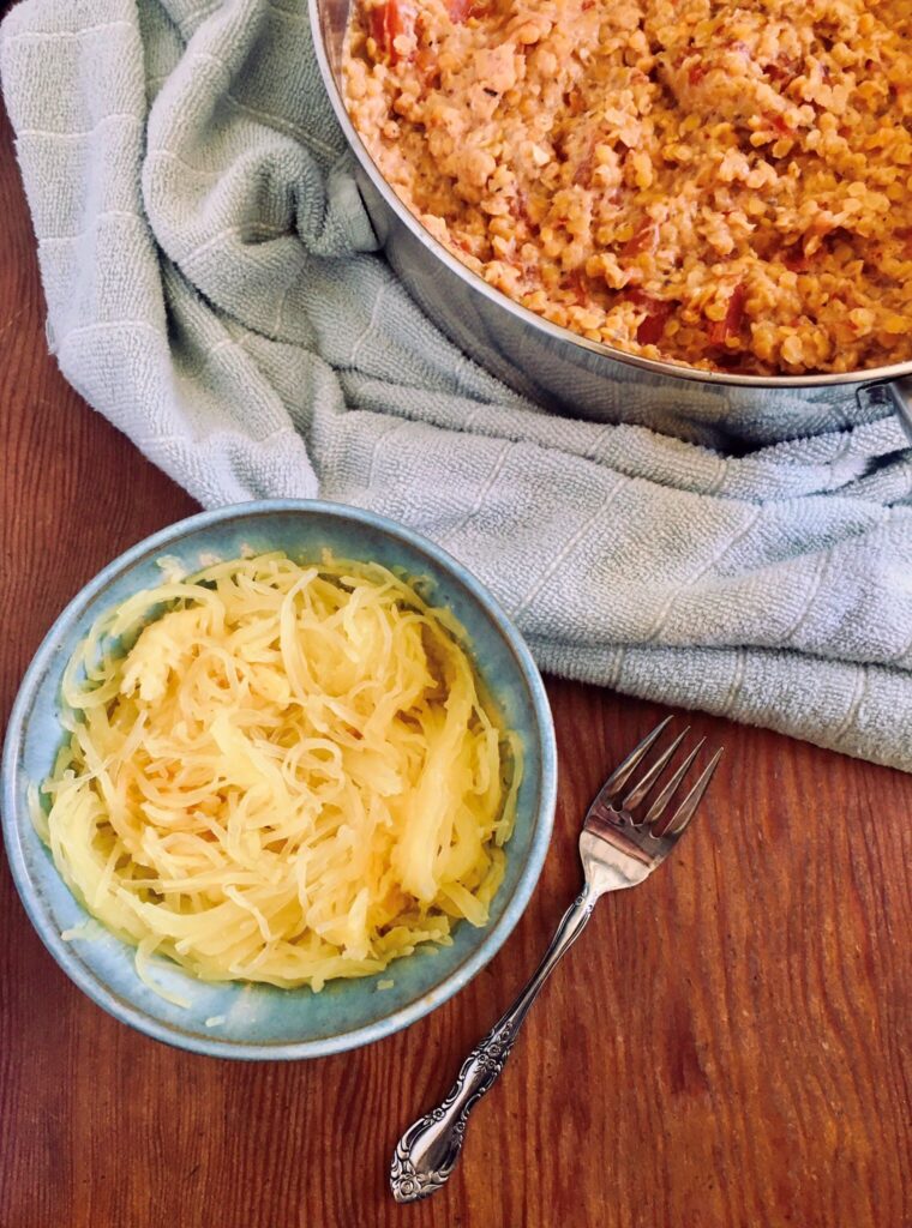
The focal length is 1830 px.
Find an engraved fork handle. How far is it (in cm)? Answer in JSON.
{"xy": [475, 1077], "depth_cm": 52.6}
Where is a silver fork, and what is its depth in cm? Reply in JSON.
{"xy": [604, 872], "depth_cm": 53.6}
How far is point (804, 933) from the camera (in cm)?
54.4
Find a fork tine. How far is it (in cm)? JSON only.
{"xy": [693, 799], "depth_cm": 54.1}
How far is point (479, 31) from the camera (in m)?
0.546
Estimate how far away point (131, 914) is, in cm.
50.0
